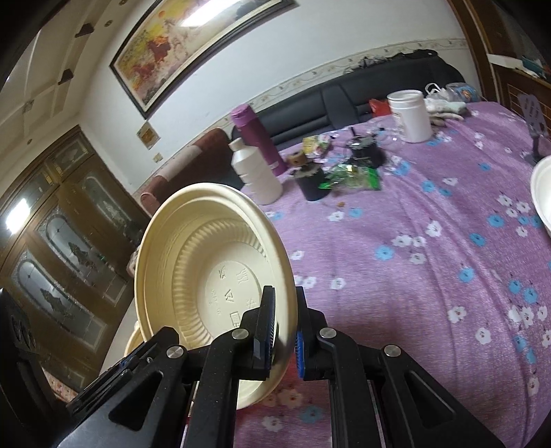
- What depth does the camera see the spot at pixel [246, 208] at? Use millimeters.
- Close to 105 mm.
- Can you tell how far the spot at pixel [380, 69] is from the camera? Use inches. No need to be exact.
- Somewhere near 40 in.
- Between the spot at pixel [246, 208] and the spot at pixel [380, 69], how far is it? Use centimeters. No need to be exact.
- 154 cm or so.
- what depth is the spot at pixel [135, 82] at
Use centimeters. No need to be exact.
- The depth is 156 cm.
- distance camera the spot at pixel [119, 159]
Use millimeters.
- I'd estimate 2470 mm.
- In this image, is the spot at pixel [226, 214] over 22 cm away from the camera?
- no
